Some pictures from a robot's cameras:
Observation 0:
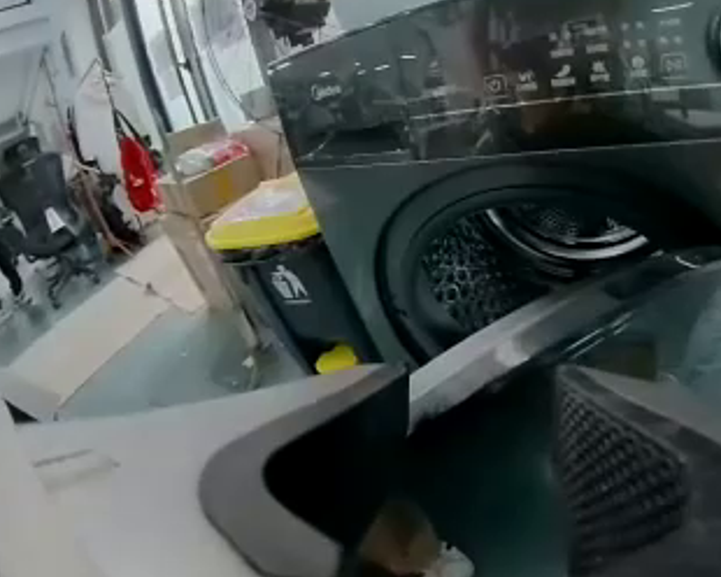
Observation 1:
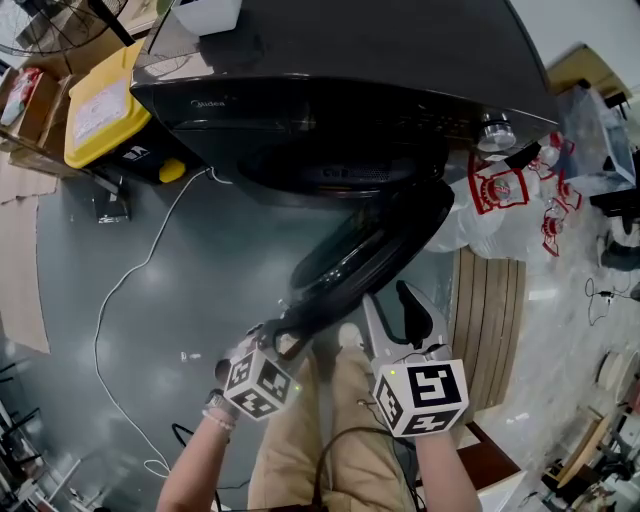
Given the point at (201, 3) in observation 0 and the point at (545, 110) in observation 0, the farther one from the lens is the point at (201, 3) in observation 0.
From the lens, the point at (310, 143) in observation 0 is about 40.3 centimeters away.
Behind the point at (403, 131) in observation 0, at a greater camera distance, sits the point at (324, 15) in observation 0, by 59.4 centimeters.
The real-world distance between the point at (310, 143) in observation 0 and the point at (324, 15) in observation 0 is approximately 82.1 centimeters.
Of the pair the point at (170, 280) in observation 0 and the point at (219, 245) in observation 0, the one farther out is the point at (170, 280) in observation 0.
